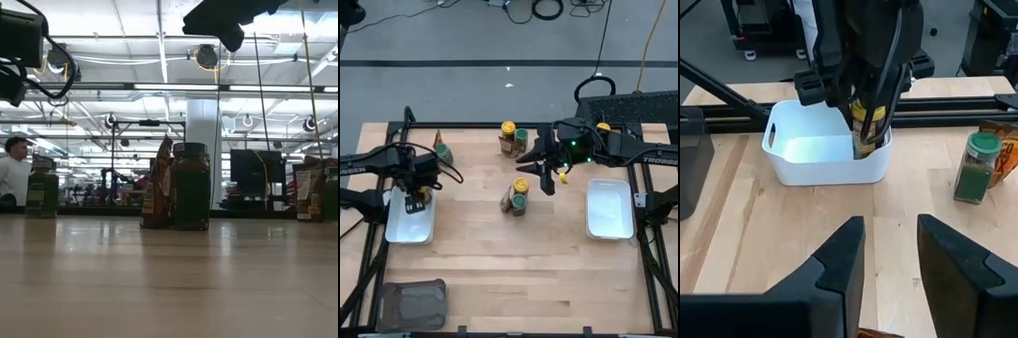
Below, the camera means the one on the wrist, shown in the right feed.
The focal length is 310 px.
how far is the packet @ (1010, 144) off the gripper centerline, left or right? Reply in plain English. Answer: The left/right displacement of the packet @ (1010, 144) relative to the tool tip is 8.1in right.
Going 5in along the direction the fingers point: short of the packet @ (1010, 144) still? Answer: Yes
